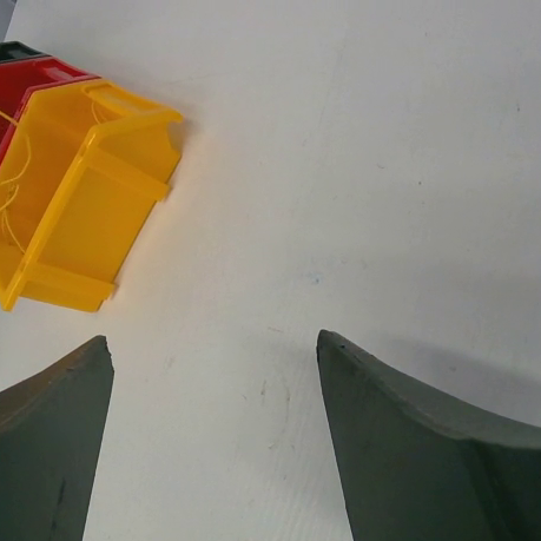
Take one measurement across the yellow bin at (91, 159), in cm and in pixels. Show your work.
Physical span ≈ 17.8 cm
Edges: (28, 297), (123, 91)
Apparent span = √((123 − 28)² + (297 − 91)²) = 227 px
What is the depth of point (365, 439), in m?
0.104
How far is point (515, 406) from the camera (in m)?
0.185
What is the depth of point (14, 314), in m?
0.466
